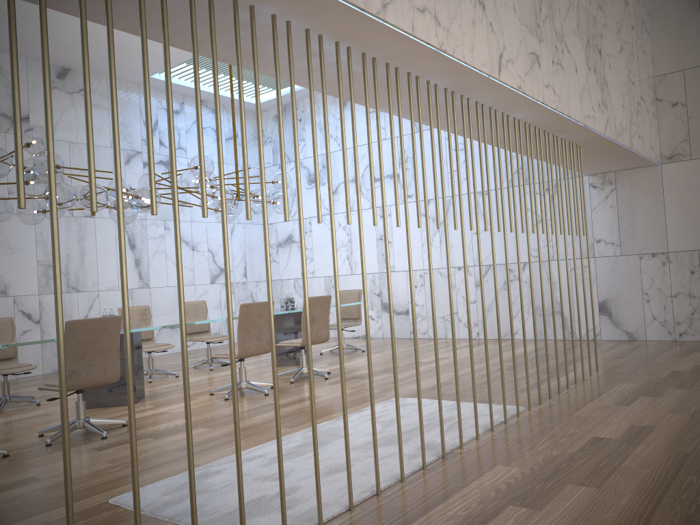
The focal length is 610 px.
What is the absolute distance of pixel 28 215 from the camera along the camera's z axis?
250 inches

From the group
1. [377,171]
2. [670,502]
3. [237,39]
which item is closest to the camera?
[237,39]

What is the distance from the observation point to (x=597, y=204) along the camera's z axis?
9.12 m

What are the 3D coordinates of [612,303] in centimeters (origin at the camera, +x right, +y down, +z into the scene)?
(391, 60, 901)

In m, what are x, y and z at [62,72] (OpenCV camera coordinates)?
(-4.77, -3.16, 10.05)

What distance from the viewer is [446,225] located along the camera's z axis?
406cm

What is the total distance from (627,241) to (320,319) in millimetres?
4783

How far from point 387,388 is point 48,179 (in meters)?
4.86

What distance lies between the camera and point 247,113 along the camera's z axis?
524 inches

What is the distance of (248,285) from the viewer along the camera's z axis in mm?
12974

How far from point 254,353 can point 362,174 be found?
19.9ft

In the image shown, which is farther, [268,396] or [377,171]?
[377,171]

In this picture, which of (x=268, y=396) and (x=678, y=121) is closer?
(x=268, y=396)

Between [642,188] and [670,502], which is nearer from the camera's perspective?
[670,502]

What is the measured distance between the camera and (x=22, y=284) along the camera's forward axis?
9314 mm

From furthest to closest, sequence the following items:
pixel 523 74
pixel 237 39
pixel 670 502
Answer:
pixel 523 74 > pixel 670 502 > pixel 237 39

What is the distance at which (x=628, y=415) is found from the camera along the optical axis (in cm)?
461

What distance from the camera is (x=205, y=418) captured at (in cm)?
552

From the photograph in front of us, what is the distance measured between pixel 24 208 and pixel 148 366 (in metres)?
6.71

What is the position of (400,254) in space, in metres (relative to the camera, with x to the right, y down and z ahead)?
(0.94, -0.15, 11.30)

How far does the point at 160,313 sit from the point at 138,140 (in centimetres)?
320

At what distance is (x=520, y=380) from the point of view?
20.8 ft

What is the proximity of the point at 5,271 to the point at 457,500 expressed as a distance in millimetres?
8388
